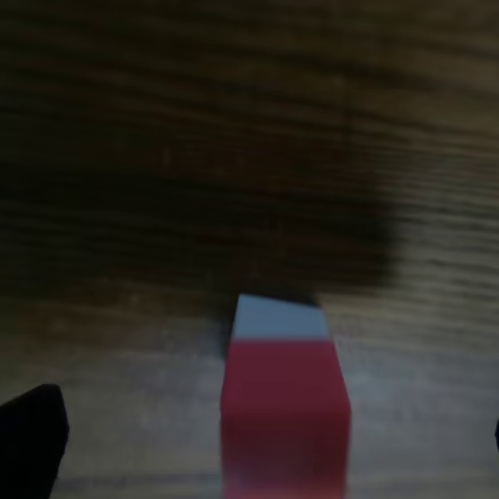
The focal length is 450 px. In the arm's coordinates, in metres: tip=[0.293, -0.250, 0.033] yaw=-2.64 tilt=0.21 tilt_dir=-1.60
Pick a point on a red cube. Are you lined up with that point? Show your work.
Red cube: pixel (286, 395)
Spot straight below the gripper: (276, 416)
Gap right in the picture ≈ 0.002 m
Gap up in the picture ≈ 0.010 m
Picture right, in the arm's axes = (cos(yaw), sin(yaw)) = (cos(-2.64), sin(-2.64)) = (-0.877, -0.481)
Picture up, in the arm's axes = (-sin(yaw), cos(yaw)) = (0.481, -0.877)
Move = gap right × picture right + gap up × picture up = 0.002 × (-0.877, -0.481) + 0.010 × (0.481, -0.877) = (0.003, -0.010) m
Goal = tip + move = (0.293, -0.250) + (0.003, -0.010) = (0.296, -0.260) m
Length of the move = √(0.003² + (-0.010)²) = 0.010 m
Lined up (within 0.02 m)? 0.010 < 0.02, so yes
